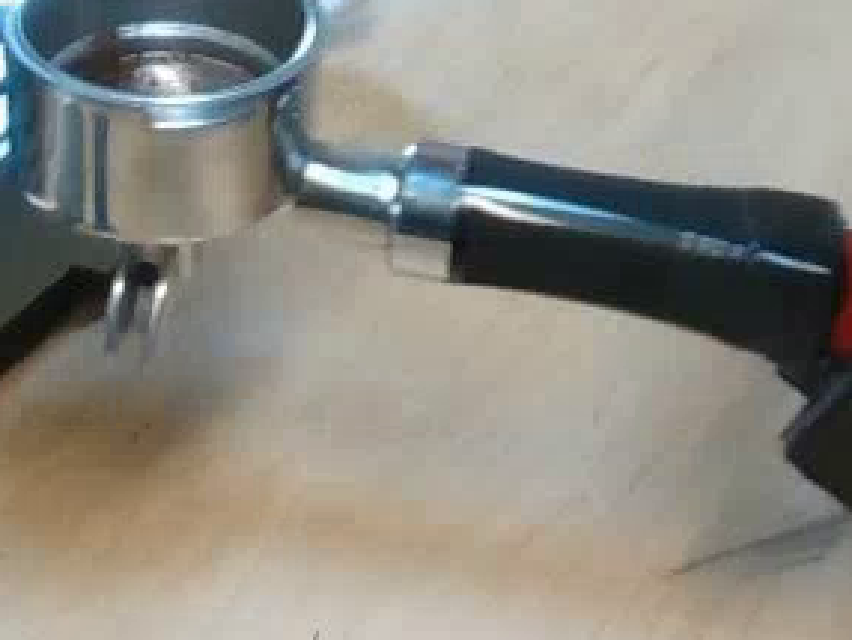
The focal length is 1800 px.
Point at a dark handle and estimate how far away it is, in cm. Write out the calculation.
Pixel: (734, 263)
Endpoints: (460, 199), (841, 294)
Apparent size = sqrt((841 - 460)^2 + (294 - 199)^2) = 393 px
Real size: about 7.1 cm
Distance from the camera = focal length * real size / apparent size = 1800 * 7.1 / 393 = 32.5 cm
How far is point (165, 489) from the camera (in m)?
0.42
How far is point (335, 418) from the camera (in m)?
0.45
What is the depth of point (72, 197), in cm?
34.5
